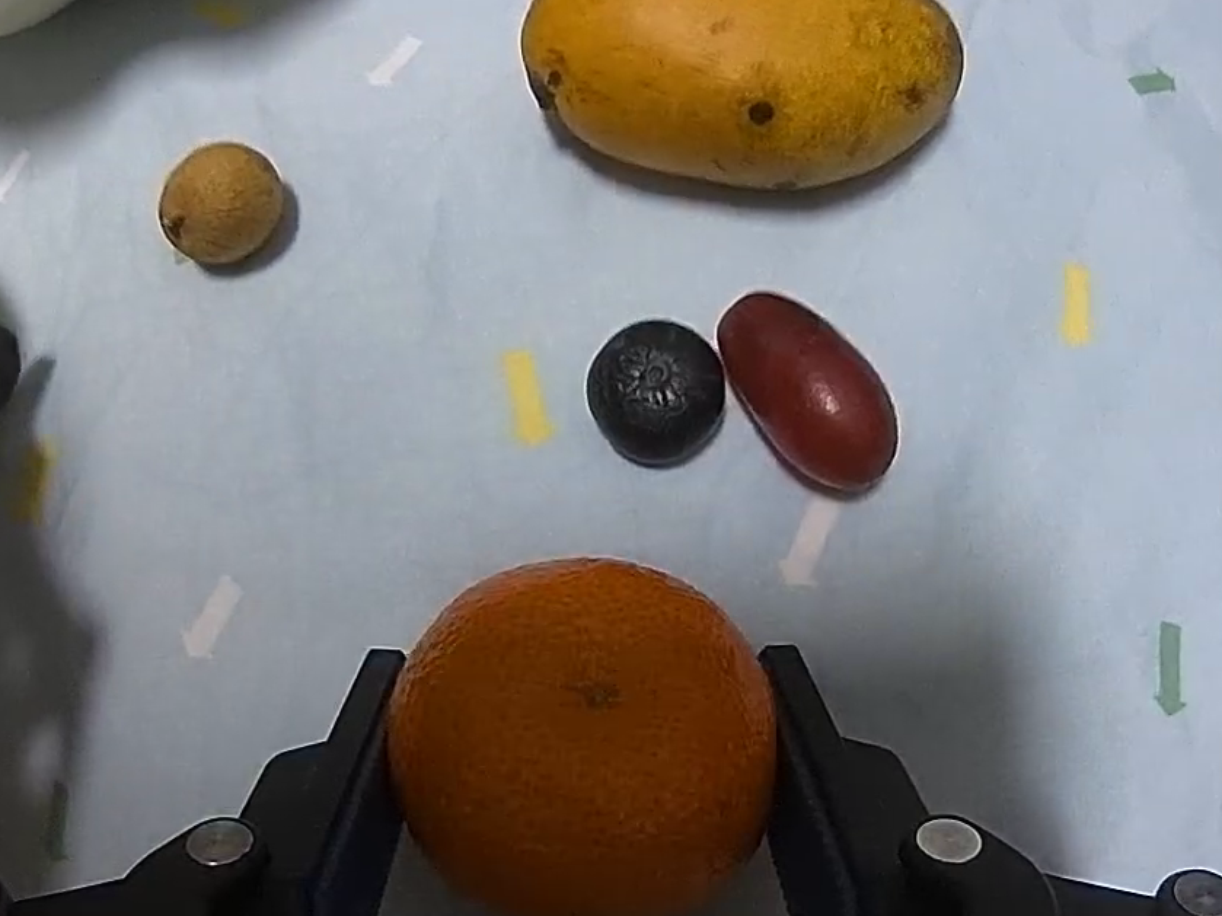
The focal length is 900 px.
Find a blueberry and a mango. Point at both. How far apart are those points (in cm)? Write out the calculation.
Blueberry: pixel (651, 388), depth: about 13.2 cm
Mango: pixel (683, 47), depth: about 12.5 cm
Gap in the image plane: about 5.1 cm
Depth gap = 13.2 - 12.5 = 0.7 cm
Straight-line distance = sqrt(gap in the image plane^2 + depth gap^2) = sqrt(5.1^2 + 0.7^2) = 5.1 cm
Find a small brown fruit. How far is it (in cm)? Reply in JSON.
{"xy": [222, 197], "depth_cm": 14.3}
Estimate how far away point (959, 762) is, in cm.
12.1
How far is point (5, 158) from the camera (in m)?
0.172
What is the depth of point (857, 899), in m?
0.068
